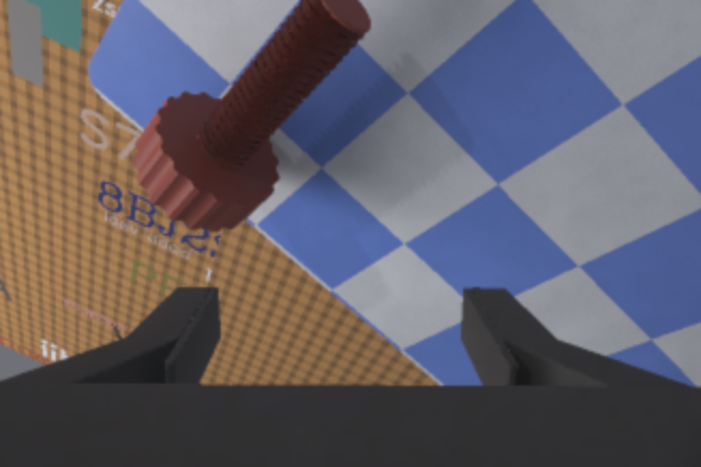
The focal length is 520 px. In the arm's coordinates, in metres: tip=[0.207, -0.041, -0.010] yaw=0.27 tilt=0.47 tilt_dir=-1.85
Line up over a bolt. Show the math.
Bolt: pixel (254, 108)
Spot straight below the gripper: (406, 126)
Offset right in the picture ≈ -0.042 m
Offset up in the picture ≈ 0.017 m
Picture right, in the arm's axes = (cos(yaw), sin(yaw)) = (cos(0.27), sin(0.27)) = (0.964, 0.267)
Picture up, in the arm's axes = (-sin(yaw), cos(yaw)) = (-0.267, 0.964)
Move = offset right · picture right + offset up · picture up = -0.042 · (0.964, 0.267) + 0.017 · (-0.267, 0.964) = (-0.045, 0.005) m
New position = tip + move = (0.207, -0.041) + (-0.045, 0.005) = (0.162, -0.036) m
Length of the move = √((-0.045)² + 0.005²) = 0.045 m
Lined up before moving (within 0.02 m)? 0.045 ≥ 0.02, so no
